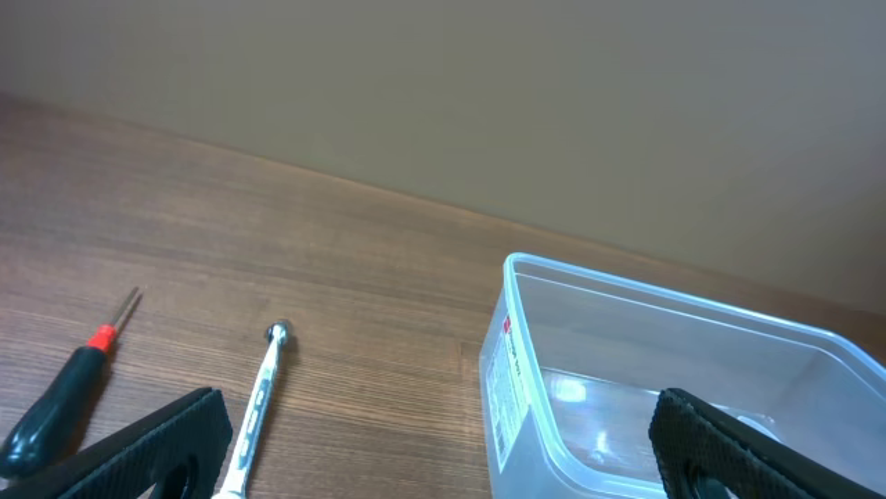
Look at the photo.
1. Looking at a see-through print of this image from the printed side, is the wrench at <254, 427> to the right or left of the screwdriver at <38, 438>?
right
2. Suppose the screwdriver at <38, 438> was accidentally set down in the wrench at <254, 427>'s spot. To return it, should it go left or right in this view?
left
